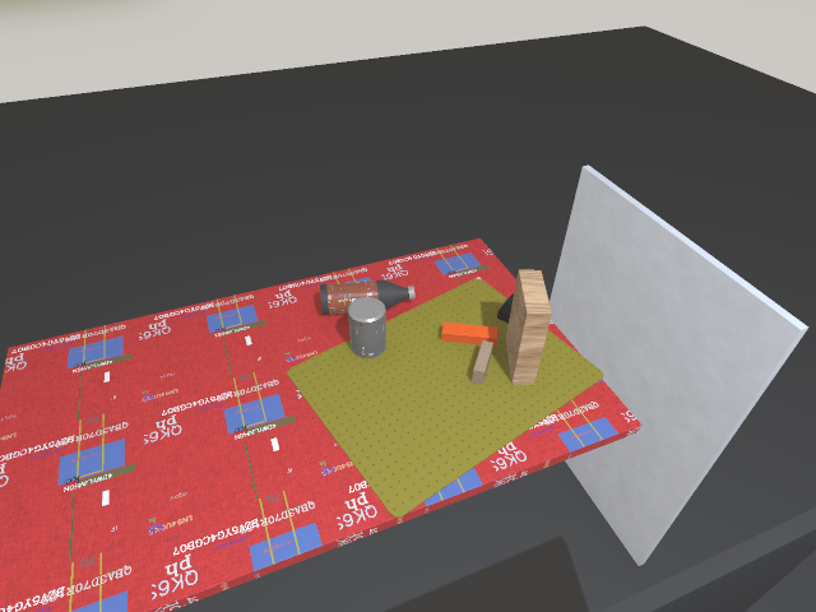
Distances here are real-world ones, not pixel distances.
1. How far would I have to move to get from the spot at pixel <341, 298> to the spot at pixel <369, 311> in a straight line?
13.7 cm
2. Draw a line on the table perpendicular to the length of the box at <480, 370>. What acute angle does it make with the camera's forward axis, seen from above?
72 deg
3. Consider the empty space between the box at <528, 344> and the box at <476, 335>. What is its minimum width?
2.0 cm
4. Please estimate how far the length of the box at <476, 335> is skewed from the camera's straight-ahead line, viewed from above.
83 deg
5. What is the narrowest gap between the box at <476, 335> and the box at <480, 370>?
2.3 cm
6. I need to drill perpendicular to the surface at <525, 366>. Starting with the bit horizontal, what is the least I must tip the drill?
0 deg
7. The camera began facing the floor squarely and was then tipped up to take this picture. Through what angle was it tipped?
48 deg
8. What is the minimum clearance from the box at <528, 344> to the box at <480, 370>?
3.5 cm
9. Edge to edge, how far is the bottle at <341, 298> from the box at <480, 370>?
19.7 cm
